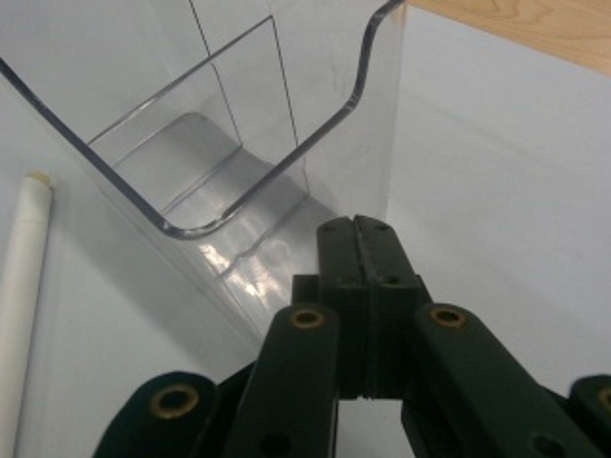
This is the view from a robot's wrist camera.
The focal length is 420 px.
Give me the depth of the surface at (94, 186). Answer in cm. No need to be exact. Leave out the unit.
19

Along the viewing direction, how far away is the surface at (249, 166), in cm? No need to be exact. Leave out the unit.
19

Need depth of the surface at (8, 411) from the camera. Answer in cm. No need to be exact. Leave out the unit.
14

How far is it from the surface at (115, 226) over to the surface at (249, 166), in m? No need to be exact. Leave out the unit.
0.06

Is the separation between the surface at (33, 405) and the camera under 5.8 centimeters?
no

